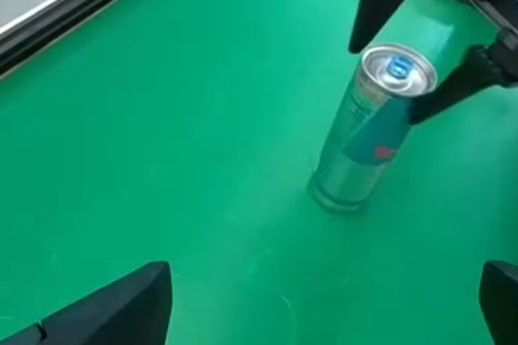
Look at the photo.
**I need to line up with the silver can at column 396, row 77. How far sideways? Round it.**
right by 0.06 m

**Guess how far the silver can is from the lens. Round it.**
0.31 m

